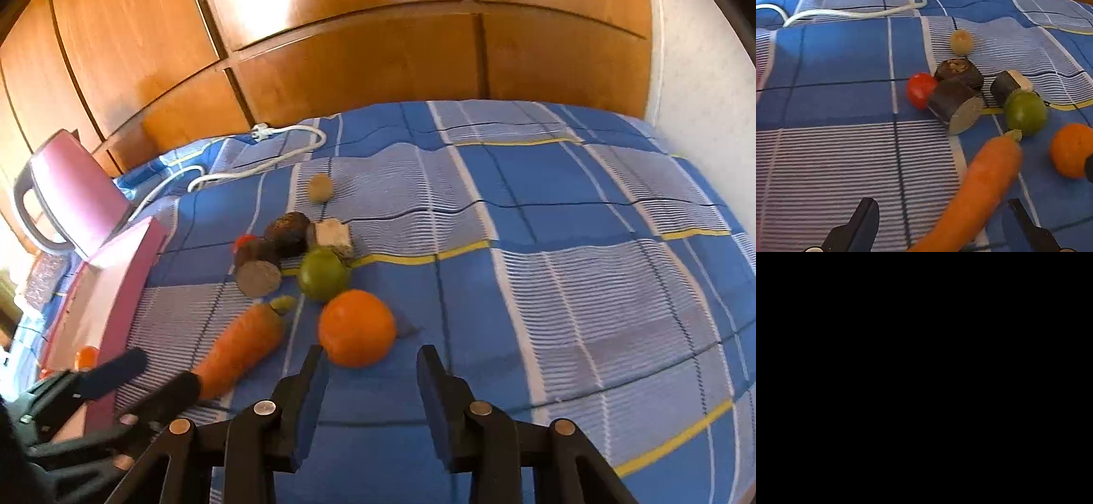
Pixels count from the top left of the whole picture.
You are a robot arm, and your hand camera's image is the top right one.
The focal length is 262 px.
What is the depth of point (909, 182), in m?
0.163
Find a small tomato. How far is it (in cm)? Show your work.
Location: (921, 89)
Endpoints: (912, 104), (927, 73)
Apparent span = sqrt((927 - 912)^2 + (104 - 73)^2) = 34 px
Physical span ≈ 2.7 cm
Depth = focal length * physical span / apparent span = 262 * 2.7 / 34 = 20.8 cm
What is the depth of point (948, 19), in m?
0.289
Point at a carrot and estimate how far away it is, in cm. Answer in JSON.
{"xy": [967, 203], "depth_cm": 13.7}
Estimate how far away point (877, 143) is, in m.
0.182
